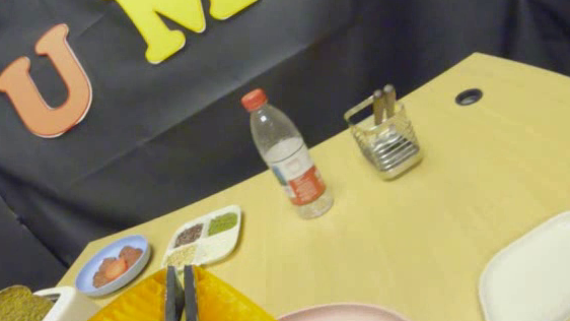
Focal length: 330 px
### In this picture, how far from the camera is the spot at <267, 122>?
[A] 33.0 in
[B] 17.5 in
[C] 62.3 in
B

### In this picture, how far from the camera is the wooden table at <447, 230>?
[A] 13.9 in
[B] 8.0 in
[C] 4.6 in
A

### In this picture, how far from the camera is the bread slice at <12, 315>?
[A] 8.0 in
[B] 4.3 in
A

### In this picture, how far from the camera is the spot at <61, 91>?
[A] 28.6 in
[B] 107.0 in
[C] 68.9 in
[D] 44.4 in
A

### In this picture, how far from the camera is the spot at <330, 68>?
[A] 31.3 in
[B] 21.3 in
A

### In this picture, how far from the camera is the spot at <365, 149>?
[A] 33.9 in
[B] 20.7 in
B

